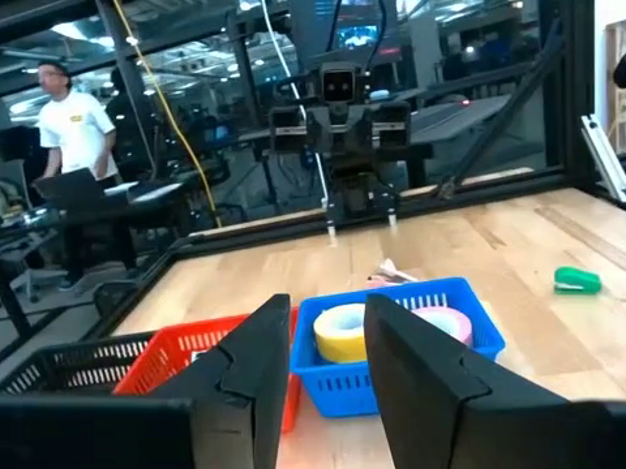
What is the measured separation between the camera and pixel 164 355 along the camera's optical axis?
0.41 meters

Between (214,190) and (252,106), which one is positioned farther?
(214,190)

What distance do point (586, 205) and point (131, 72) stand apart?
3273mm

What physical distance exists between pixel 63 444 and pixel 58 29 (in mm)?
4044

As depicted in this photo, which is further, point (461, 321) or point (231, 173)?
point (231, 173)

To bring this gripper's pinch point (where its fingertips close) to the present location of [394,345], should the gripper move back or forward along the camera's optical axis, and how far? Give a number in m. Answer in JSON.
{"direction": "back", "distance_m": 0.027}

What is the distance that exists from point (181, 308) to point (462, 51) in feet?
9.72

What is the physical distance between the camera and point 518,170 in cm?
82.9

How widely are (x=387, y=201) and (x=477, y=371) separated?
71.0cm

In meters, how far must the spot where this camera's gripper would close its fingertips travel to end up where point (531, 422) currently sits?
0.07

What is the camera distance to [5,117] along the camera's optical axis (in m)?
3.26

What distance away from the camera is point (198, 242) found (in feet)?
2.80

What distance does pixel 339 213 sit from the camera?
2.520 feet

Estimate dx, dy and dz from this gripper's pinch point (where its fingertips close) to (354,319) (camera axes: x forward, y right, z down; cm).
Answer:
(26.6, 3.2, 5.5)

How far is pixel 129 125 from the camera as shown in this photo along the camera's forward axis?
3.08m

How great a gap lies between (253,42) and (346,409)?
5.073 ft

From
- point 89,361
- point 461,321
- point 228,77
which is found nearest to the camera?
point 461,321

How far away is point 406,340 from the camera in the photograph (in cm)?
7.8

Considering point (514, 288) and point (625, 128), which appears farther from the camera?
point (625, 128)

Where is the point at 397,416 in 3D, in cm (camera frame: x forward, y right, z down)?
(8.2, 1.6, 3.5)

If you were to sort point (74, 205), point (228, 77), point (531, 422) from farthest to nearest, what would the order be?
point (228, 77)
point (74, 205)
point (531, 422)

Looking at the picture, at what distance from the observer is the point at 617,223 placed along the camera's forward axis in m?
0.57

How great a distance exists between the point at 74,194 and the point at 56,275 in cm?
176.4

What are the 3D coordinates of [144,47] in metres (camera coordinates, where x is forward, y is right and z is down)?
(3.115, -1.280, -1.416)

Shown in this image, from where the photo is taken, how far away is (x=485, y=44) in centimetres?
293.9

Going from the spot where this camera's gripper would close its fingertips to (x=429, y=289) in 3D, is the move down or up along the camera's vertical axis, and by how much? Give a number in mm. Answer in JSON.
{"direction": "down", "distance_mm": 31}

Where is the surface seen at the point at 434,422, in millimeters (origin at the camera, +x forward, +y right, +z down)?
(67, 19, 30)
